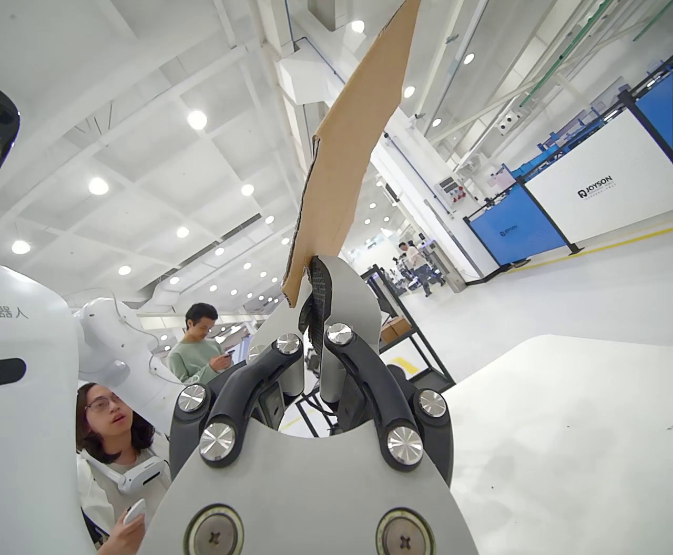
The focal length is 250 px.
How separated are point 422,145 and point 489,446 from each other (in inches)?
158.99

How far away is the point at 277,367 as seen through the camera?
0.079 metres

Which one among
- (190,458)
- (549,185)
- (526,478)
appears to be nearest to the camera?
(190,458)

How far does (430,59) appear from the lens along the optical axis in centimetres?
364.4

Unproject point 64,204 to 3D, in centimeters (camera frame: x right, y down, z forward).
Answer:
(-303.6, -77.0, 284.6)

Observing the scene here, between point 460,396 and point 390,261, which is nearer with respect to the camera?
point 460,396

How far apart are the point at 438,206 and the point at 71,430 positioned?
4.025m

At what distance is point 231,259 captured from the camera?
563.5cm

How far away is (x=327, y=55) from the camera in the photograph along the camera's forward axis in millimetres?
2628

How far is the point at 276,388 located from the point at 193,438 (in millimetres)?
27

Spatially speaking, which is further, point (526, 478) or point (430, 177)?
point (430, 177)

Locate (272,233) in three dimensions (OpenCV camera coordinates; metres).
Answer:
(-1.144, -0.800, 5.629)

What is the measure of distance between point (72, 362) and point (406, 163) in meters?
4.025

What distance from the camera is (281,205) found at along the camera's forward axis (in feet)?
16.830

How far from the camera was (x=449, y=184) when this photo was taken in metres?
3.580

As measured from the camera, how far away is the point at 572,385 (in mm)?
355

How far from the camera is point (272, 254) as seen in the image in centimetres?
594.2
